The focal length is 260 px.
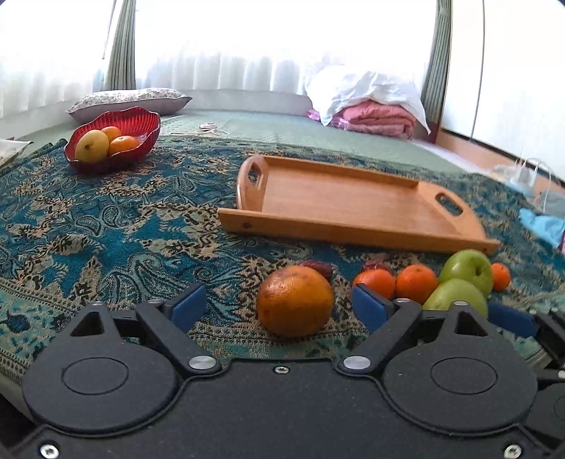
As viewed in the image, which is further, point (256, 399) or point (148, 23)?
point (148, 23)

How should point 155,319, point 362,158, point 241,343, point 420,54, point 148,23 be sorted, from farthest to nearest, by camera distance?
1. point 420,54
2. point 148,23
3. point 362,158
4. point 241,343
5. point 155,319

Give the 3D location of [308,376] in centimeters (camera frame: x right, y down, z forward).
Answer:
(0.7, 3.7, 5.6)

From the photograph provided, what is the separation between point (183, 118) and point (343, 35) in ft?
4.017

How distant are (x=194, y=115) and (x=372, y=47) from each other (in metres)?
1.303

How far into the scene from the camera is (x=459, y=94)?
1.282 m

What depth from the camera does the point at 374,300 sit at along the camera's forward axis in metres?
0.115

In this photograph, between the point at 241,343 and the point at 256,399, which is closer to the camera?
the point at 256,399

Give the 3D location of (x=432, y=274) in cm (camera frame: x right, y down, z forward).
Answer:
(13.6, 4.6, 20.6)

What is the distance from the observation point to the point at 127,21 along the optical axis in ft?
3.603

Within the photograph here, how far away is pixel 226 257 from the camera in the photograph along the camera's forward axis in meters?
0.238

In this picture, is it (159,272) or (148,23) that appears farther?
(148,23)

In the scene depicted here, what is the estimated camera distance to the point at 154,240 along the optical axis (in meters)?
0.242

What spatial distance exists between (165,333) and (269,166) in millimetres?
443

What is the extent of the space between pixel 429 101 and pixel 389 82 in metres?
0.501

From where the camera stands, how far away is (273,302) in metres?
0.159

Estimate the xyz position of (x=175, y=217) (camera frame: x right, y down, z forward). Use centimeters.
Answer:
(-12.2, -0.7, 29.0)

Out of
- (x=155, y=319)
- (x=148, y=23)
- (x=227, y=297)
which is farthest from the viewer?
(x=148, y=23)

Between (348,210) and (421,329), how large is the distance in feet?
0.910

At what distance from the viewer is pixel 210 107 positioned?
64.18 inches

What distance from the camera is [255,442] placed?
0.036m

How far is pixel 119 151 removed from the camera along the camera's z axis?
41.9cm

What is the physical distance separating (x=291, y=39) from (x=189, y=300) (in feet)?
5.962
